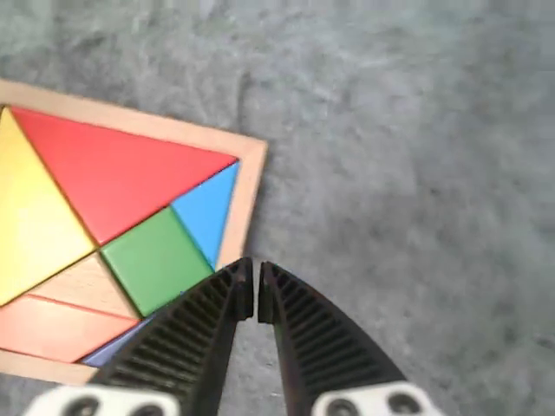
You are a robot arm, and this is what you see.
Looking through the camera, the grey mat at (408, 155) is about 7.2 inches away.
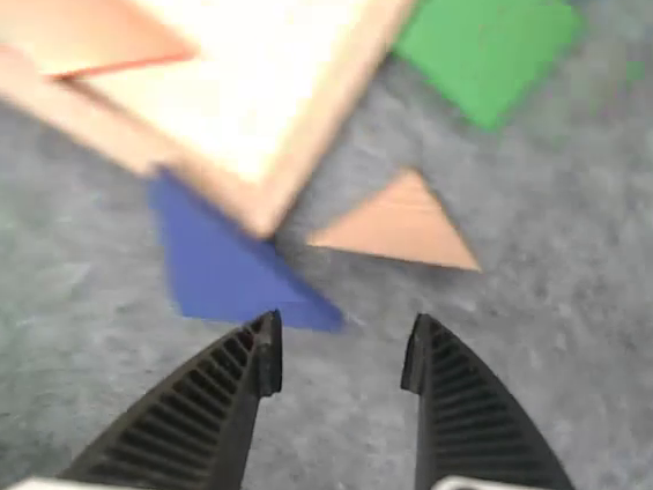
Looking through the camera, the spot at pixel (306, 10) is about 5.1 inches away.
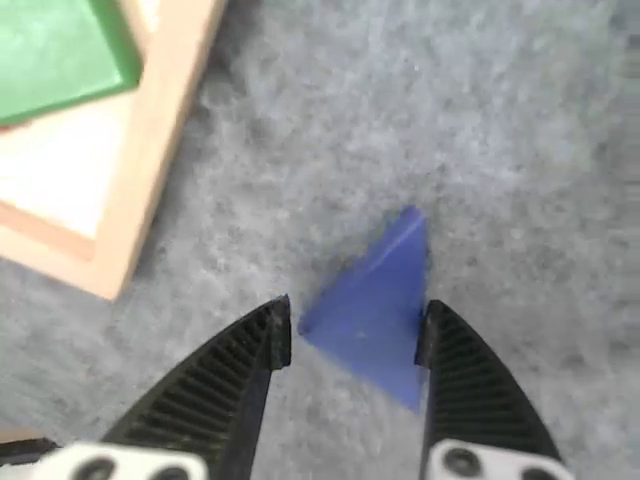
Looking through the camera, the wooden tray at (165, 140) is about 4.0 inches away.
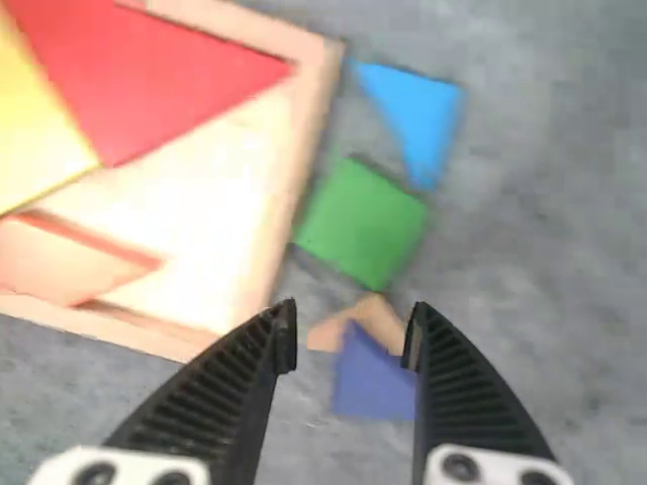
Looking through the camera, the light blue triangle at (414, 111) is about 5.9 inches away.
